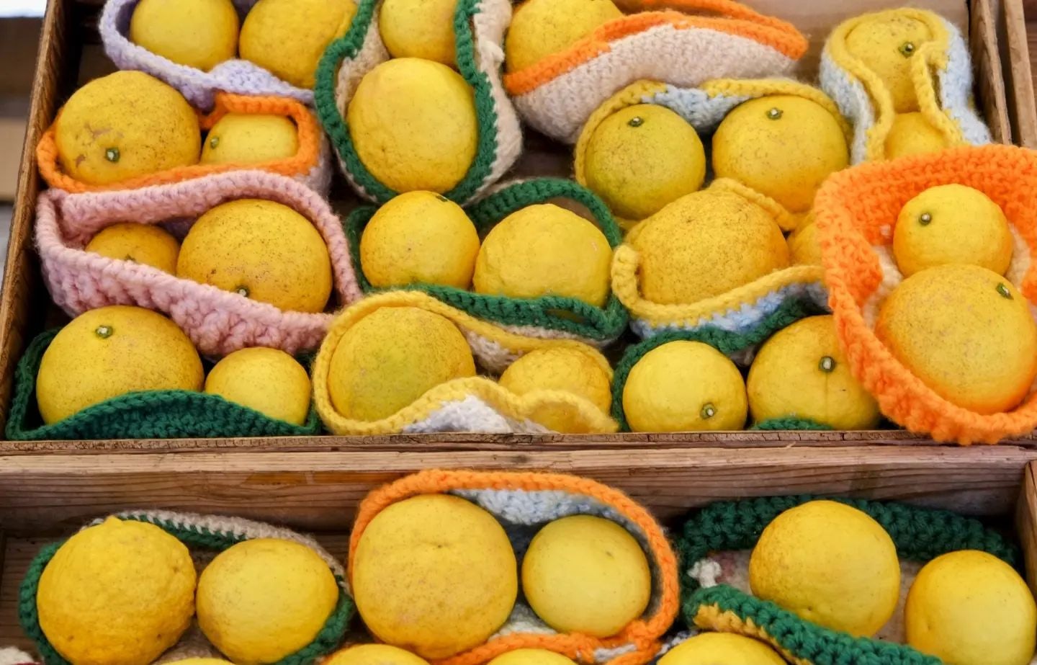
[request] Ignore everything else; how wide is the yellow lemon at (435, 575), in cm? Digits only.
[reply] 7.4
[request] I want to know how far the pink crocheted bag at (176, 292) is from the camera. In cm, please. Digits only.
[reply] 77.2
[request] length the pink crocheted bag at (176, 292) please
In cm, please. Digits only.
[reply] 16.8
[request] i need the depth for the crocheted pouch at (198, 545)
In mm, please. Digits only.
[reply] 726
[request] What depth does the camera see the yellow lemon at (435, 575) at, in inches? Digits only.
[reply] 26.8
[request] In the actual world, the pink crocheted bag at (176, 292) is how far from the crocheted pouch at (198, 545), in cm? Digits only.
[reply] 13.1
